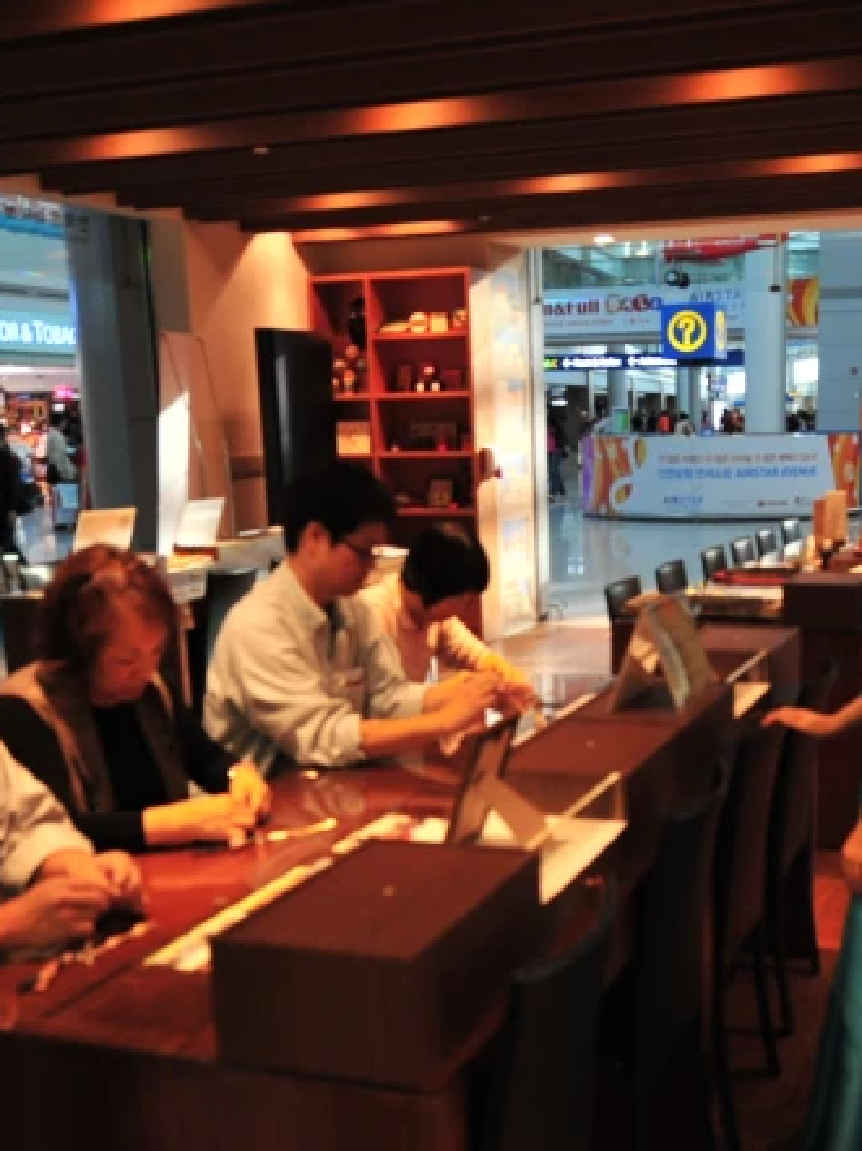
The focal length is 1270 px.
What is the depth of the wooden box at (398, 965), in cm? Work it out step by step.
Edge pixels: (210, 947), (537, 947)
Actual size ≈ 38.0 cm
Apparent size = 537 − 210 = 327 px
Distance = focal length × actual size / apparent size = 1270 × 38.0 / 327 = 147.6 cm
